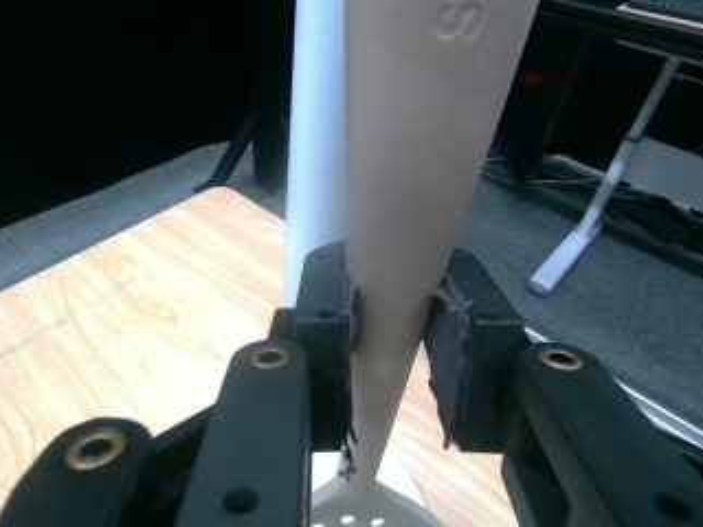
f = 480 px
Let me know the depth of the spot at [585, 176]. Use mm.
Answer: 1971
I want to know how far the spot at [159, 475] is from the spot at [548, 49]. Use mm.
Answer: 1822
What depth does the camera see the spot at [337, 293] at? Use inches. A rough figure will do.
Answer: 3
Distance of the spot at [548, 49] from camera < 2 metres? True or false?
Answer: True
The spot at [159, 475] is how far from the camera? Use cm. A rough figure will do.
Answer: 6
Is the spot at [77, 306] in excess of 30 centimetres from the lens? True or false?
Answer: True
